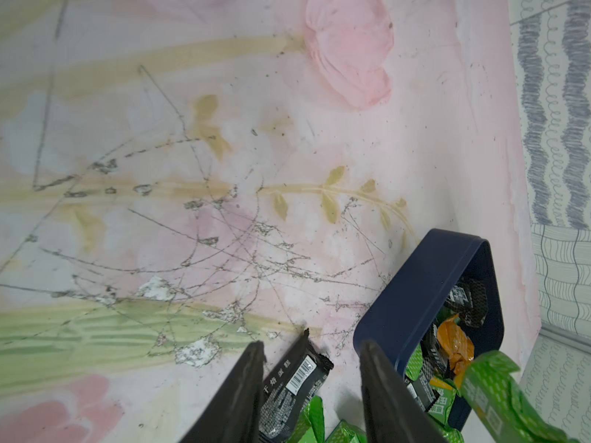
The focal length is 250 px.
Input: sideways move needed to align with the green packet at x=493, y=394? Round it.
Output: For the fingers to line up with the green packet at x=493, y=394, the hand should shift 10cm to the right.
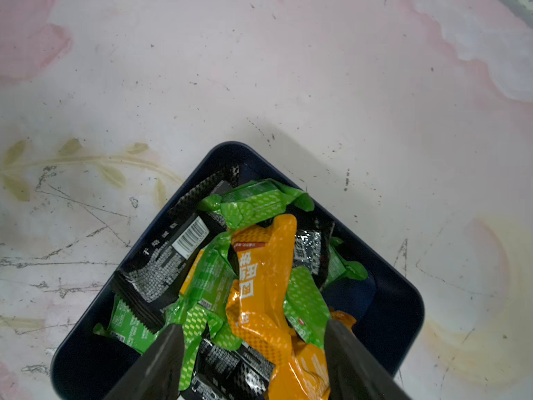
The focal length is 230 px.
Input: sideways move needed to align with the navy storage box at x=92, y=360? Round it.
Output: For the fingers to line up with the navy storage box at x=92, y=360, the hand should shift 12cm to the left.
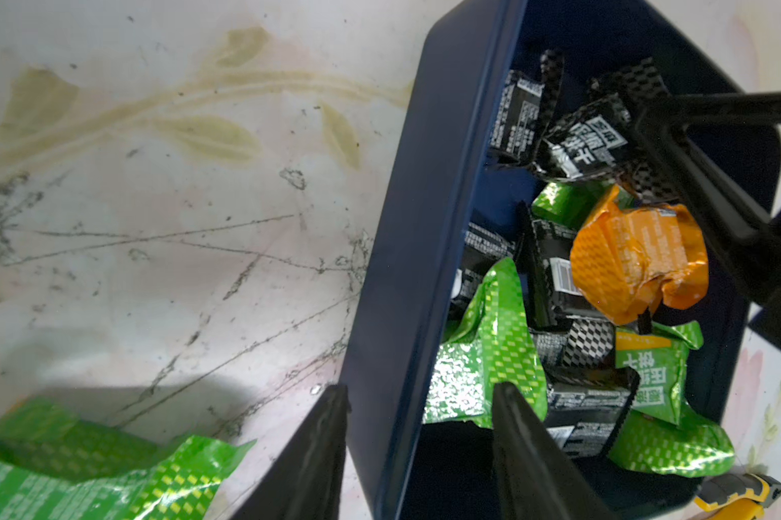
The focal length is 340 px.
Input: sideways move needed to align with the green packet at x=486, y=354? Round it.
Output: For the fingers to line up with the green packet at x=486, y=354, the hand should shift 3cm to the right.
